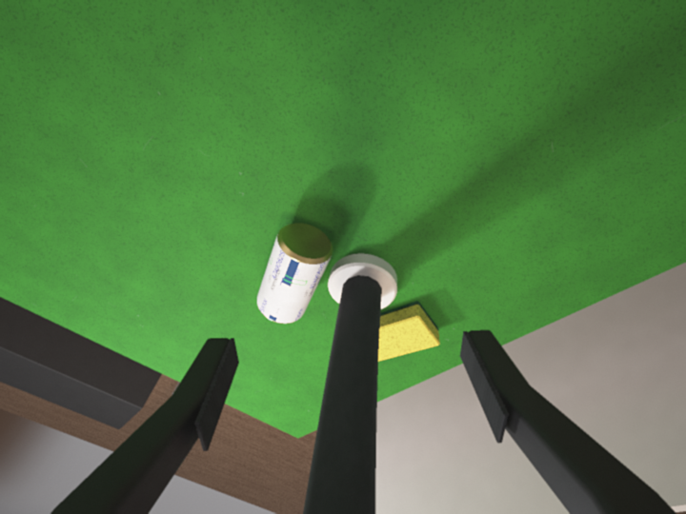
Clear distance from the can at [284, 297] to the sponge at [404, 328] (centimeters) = 8
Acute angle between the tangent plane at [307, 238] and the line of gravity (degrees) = 0
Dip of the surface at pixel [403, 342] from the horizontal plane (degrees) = 0
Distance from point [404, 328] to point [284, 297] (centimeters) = 17
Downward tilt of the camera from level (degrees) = 49
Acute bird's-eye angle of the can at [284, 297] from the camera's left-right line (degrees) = 69
